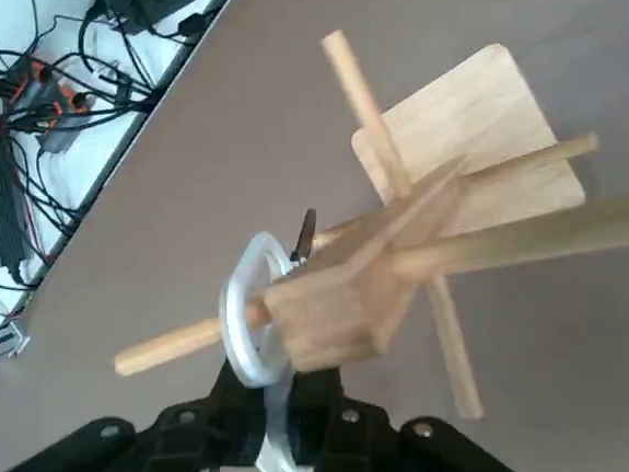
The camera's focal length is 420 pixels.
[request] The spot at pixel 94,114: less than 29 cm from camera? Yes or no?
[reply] No.
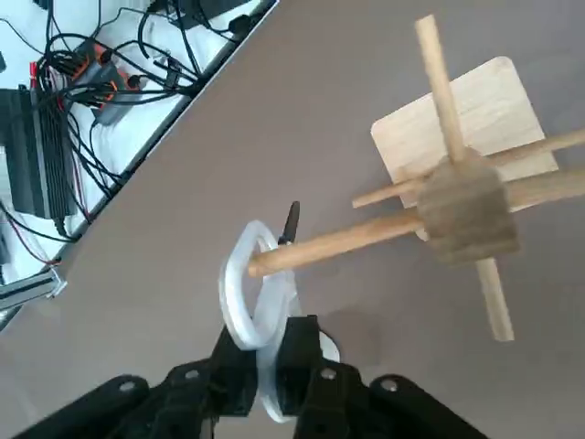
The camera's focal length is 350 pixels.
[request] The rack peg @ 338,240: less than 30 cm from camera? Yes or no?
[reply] Yes.
